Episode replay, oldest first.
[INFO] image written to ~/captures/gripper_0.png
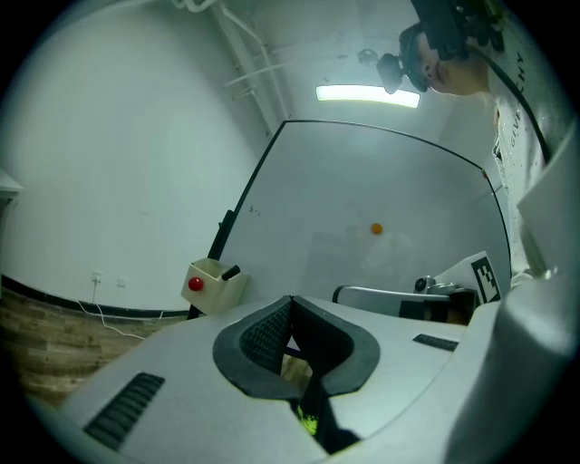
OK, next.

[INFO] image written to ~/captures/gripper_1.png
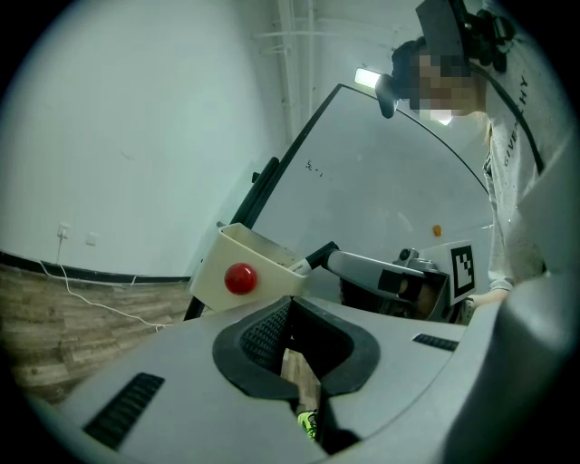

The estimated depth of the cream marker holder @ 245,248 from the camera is 140 millimetres.
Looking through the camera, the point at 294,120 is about 2108 millimetres away.
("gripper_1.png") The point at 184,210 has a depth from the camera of 1348 millimetres.
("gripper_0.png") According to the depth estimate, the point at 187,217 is 1420 millimetres from the camera.
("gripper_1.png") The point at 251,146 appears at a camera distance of 1863 millimetres.
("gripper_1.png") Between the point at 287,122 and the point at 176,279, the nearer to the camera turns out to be the point at 176,279.
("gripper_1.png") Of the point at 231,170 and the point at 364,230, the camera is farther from the point at 231,170.
